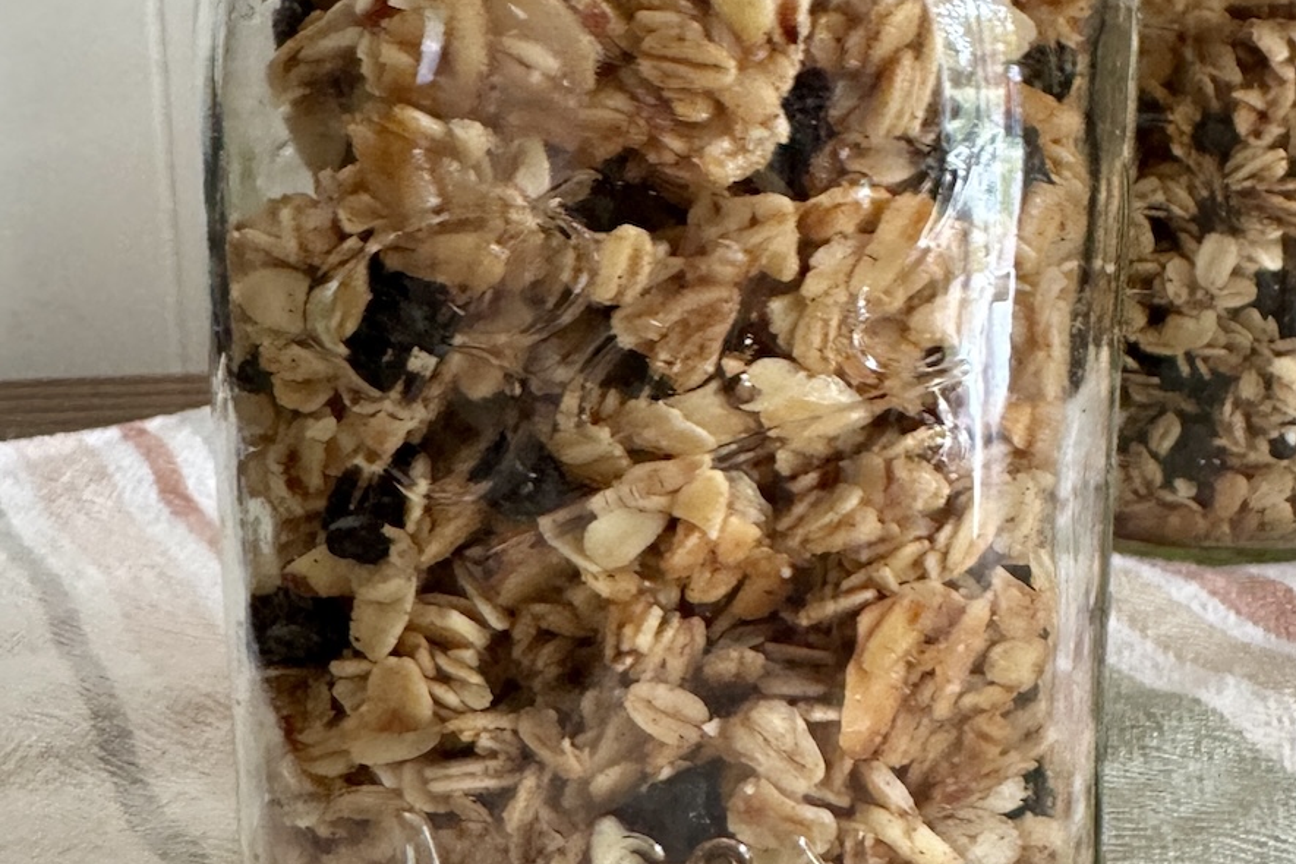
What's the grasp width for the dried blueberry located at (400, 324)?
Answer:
About 1.1 centimetres across.
